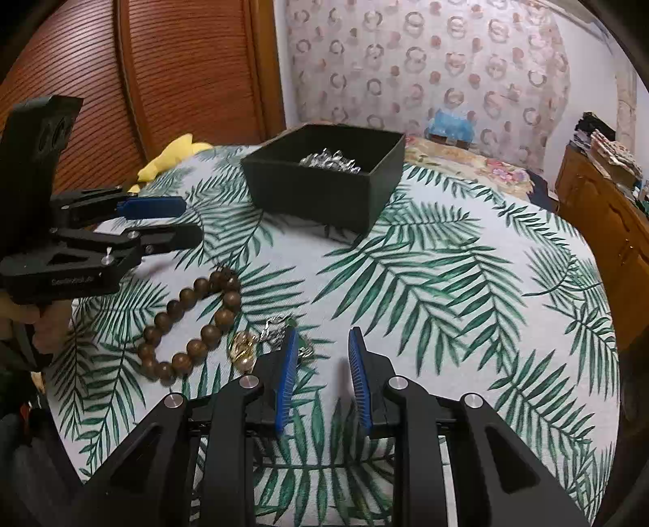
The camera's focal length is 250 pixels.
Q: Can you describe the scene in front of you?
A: I see a table covered with a white cloth printed with green palm leaves, holding a black box with shiny silver items in it, a string of brown beads and a small gold trinket. Black gripper jaws with blue tips reach in from the bottom, and another gripper is at the left. Behind the table are a patterned curtain, brown wooden furniture and a cabinet with things piled on top.
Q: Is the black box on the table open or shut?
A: The black box is open at the top.
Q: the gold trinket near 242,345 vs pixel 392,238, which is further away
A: pixel 392,238
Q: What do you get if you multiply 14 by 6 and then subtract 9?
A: You get 75.
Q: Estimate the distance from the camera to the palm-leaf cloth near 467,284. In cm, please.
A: Looks like 16.4 centimeters.
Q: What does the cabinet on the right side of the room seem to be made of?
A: It seems to be made of wood.
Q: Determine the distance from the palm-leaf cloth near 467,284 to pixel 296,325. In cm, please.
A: Approximately 12.6 centimeters.
